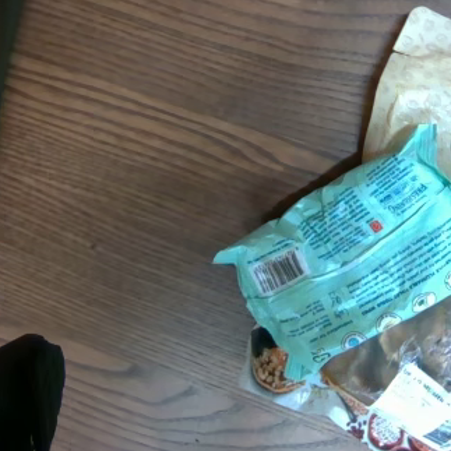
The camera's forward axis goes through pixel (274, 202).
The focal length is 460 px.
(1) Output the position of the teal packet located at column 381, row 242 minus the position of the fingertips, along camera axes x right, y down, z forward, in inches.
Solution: 2.0, -0.6, 4.7
